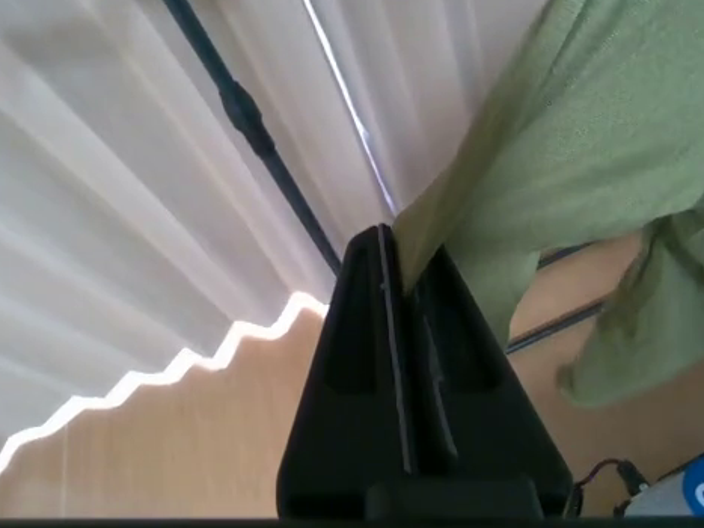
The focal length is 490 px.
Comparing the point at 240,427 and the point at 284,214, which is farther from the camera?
the point at 240,427

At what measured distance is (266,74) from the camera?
0.833m

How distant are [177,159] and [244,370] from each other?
2.197ft

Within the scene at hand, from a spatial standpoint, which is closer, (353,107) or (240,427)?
(353,107)

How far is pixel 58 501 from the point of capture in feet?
4.368

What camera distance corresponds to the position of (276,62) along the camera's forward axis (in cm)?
81.3

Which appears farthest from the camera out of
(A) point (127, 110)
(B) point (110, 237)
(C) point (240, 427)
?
(C) point (240, 427)

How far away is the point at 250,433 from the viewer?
1.258 m

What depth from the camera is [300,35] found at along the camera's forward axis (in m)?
0.772

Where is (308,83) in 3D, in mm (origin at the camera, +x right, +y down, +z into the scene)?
(-76, -310, 846)

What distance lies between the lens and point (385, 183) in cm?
106.8

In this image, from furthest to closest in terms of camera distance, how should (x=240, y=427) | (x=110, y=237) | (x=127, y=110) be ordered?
1. (x=240, y=427)
2. (x=110, y=237)
3. (x=127, y=110)

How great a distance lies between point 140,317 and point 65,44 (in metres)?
0.687

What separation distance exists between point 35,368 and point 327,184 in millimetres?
868

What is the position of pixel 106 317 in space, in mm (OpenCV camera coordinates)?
(-579, 125, 1157)

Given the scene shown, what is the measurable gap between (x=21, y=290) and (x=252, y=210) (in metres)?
0.501

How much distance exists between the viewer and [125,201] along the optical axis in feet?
3.029

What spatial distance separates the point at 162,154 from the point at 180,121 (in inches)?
3.06

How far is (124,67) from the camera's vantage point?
0.728 metres

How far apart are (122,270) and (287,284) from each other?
0.394 meters

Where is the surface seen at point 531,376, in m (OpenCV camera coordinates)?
(0.397, 0.249, 1.091)

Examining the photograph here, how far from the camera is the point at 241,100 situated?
525 millimetres
